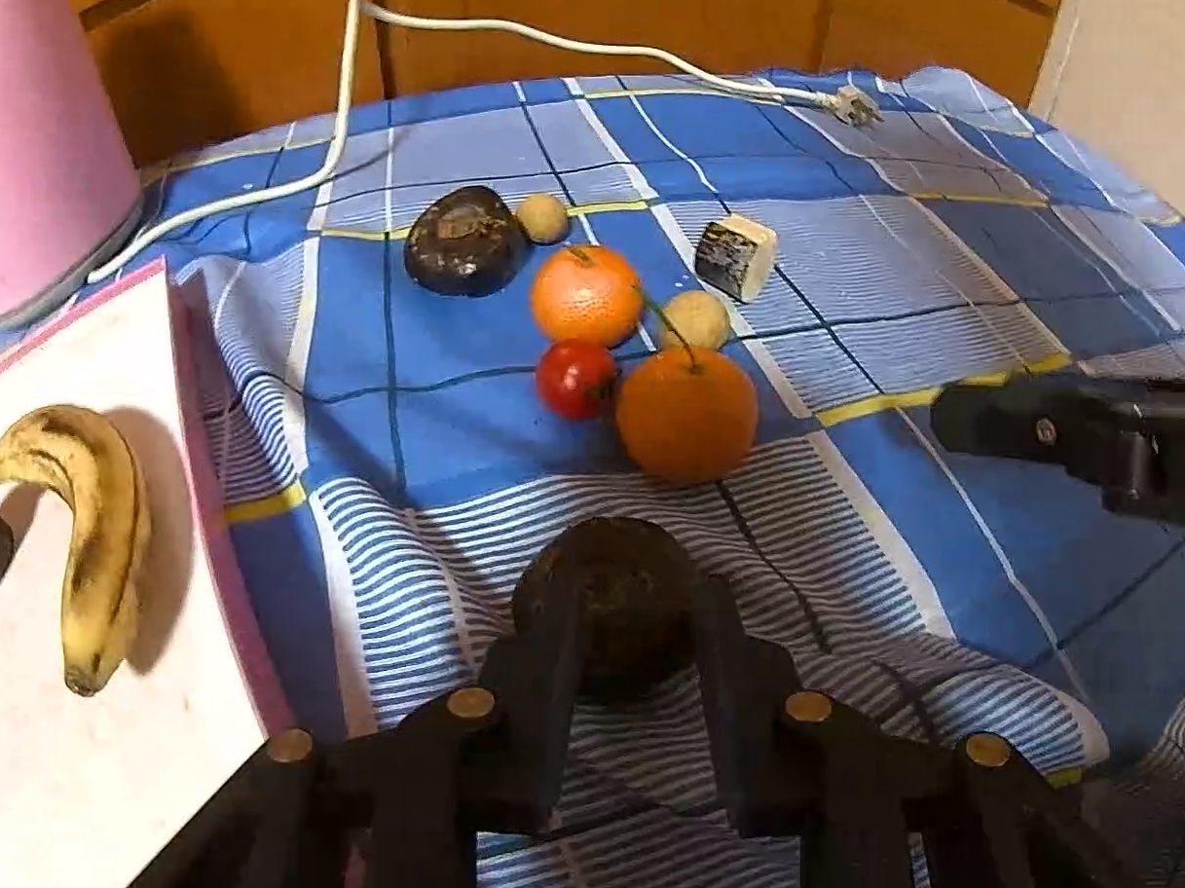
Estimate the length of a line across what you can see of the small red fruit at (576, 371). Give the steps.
True size ≈ 2.5 cm
Edges: (561, 418), (586, 341)
Size in pixels = √((586 - 561)² + (418 - 341)²) = 81 px
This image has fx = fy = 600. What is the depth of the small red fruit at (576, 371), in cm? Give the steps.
Distance from the camera = focal length × true size / size in pixels = 600 × 2.5 / 81 = 18.5 cm
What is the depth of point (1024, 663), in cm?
13.9
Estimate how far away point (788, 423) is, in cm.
19.8
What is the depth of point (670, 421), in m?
0.16
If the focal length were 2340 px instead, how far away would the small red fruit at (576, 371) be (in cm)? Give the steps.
Distance from the camera = focal length × true size / size in pixels = 2340 × 2.5 / 81 = 72.2 cm
